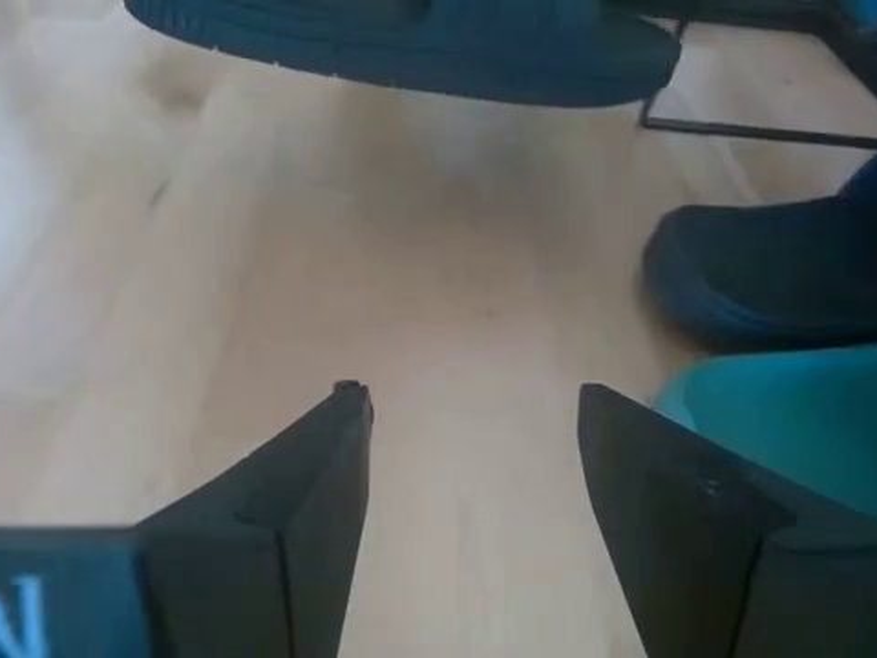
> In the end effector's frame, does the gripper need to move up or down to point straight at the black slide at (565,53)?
up
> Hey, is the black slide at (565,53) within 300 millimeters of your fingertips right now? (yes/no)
yes
